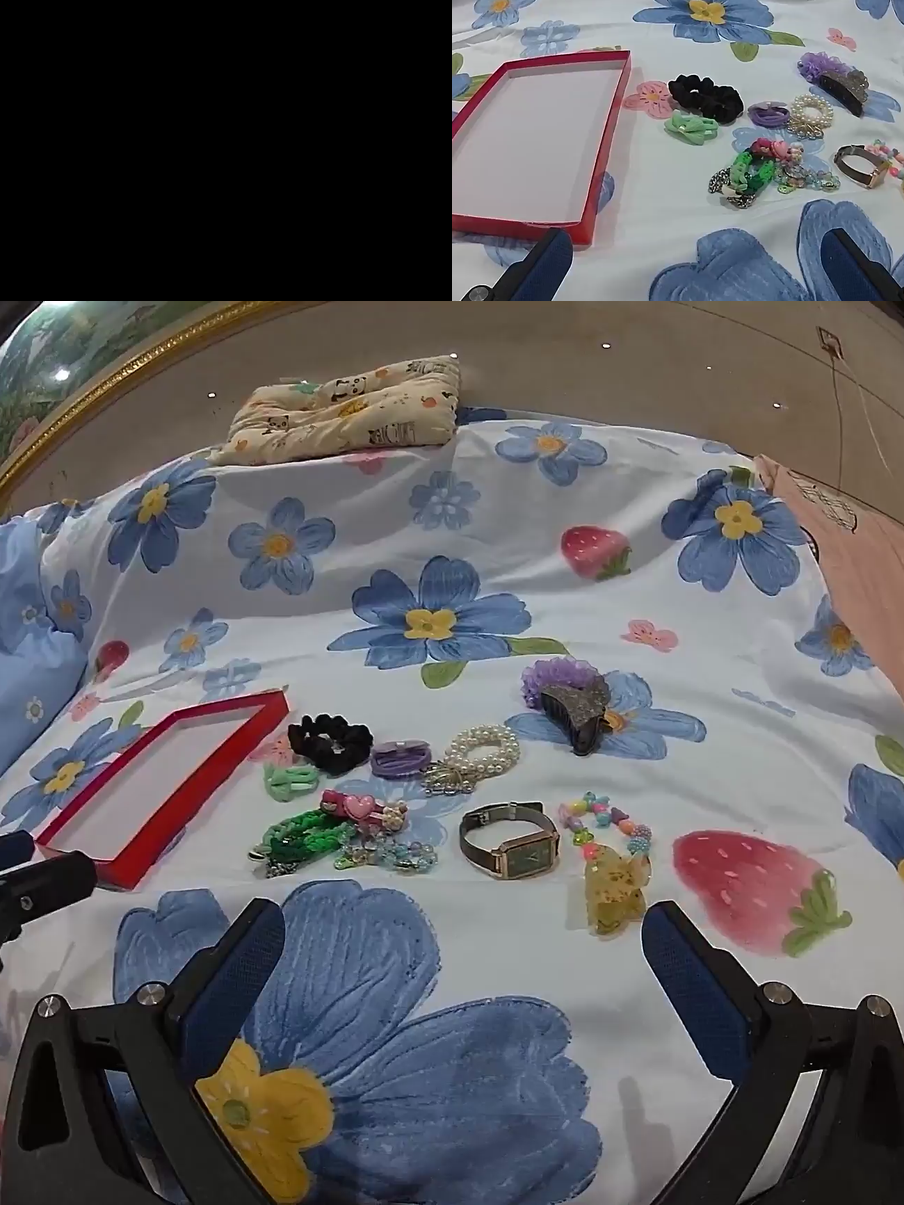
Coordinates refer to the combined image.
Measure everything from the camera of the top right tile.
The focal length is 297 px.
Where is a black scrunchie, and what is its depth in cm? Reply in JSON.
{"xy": [707, 97], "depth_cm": 33.7}
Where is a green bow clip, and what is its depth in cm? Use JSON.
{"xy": [689, 128], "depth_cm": 30.4}
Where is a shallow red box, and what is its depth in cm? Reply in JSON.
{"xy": [610, 123], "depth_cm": 29.0}
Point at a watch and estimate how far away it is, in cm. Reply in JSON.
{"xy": [862, 164], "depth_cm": 29.8}
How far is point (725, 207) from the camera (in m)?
0.24
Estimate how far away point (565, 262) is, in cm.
9.8
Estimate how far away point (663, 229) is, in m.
0.22
